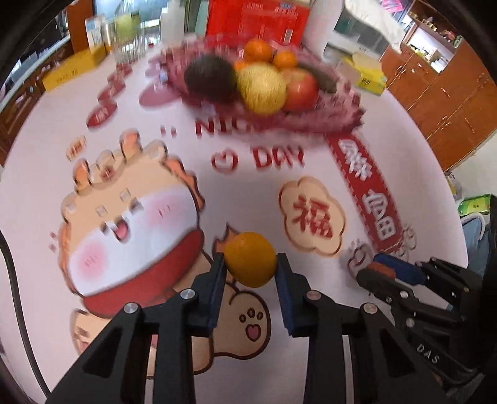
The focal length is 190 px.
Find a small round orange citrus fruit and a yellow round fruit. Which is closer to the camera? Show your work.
Small round orange citrus fruit: at (250, 259), depth ≈ 10.4 cm
Yellow round fruit: at (261, 88), depth ≈ 18.2 cm
Compare the depths: 10.4 < 18.2
Closer: small round orange citrus fruit
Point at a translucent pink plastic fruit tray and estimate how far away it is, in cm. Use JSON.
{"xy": [345, 108], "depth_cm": 20.8}
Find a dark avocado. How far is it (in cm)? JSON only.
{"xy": [209, 77], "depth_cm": 15.6}
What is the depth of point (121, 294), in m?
0.133
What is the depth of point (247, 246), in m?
0.106
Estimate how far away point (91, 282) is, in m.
0.128
